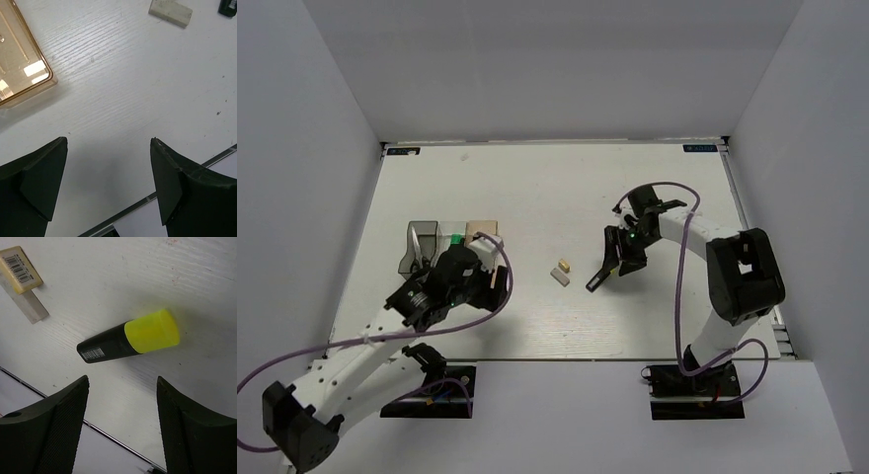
the yellow highlighter at pixel <128, 338> forward offset from the gripper tips along the approach axis: 1.8 cm
L/R of the grey-white eraser at pixel <24, 301> w.r.t. gripper: left
the beige eraser at pixel <17, 269> from gripper fingertips: 12.2 cm
sideways move to the yellow highlighter at pixel <128, 338>: right 0.4 cm
range to the grey-white eraser at pixel <24, 301>: 18.2 cm
